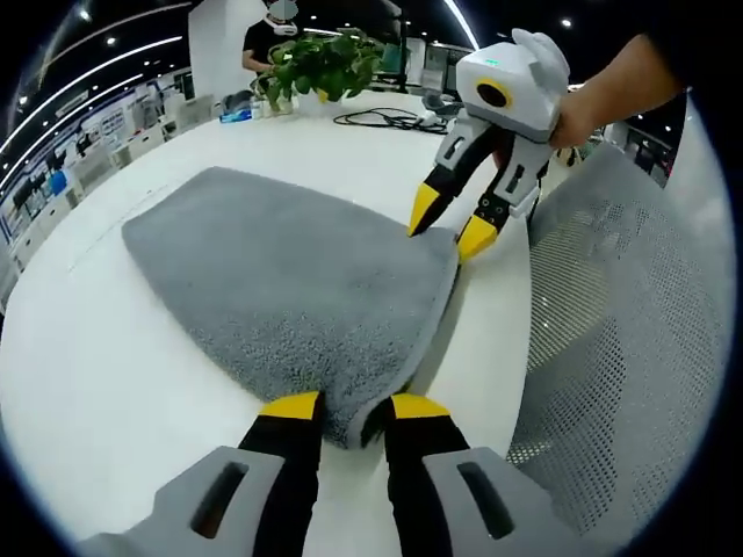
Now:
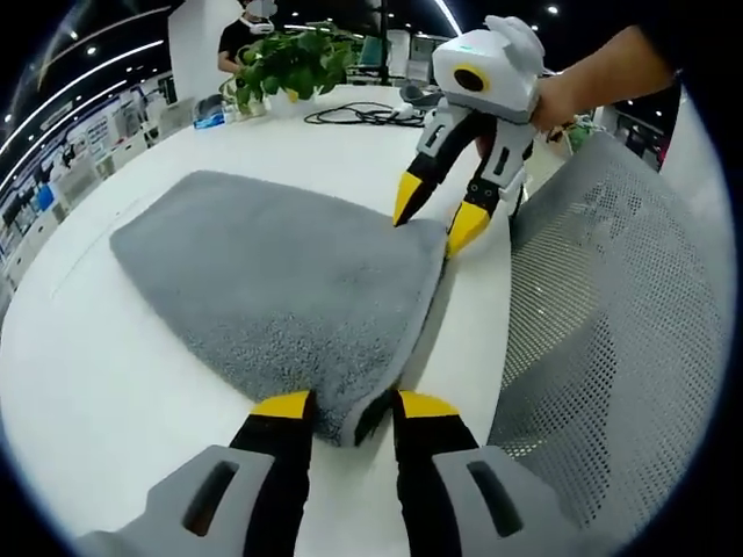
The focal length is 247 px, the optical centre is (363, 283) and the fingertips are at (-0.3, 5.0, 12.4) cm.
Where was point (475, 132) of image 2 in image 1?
[493, 146]
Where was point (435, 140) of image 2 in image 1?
[454, 153]
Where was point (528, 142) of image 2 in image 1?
[544, 161]
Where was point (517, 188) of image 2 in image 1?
[528, 205]
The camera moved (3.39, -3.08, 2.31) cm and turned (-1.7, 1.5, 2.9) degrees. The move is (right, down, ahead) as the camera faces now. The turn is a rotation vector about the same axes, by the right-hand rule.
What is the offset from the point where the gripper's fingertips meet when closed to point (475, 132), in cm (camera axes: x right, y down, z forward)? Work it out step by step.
Match in image 1: (493, 146)
Lens distortion: too large to triangulate
Depth by eye ≈ 17.8 cm
Right of the camera ≈ 10.2 cm
Down from the camera ≈ -13.7 cm
From the fingertips = (right, down, depth) - fingertips = (10.2, -13.7, 17.8) - (-0.3, 5.0, 12.4) = (10.5, -18.7, 5.4) cm
Would closing now pinch that exact spot? no
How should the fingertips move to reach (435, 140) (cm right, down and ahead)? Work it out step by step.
Match in image 1: (454, 153)
Lens distortion: too large to triangulate
Depth by eye ≈ 18.2 cm
Right of the camera ≈ 6.3 cm
Down from the camera ≈ -12.3 cm
From the fingertips = (right, down, depth) - fingertips = (6.3, -12.3, 18.2) - (-0.3, 5.0, 12.4) = (6.6, -17.3, 5.8) cm
Would closing now pinch that exact spot? no
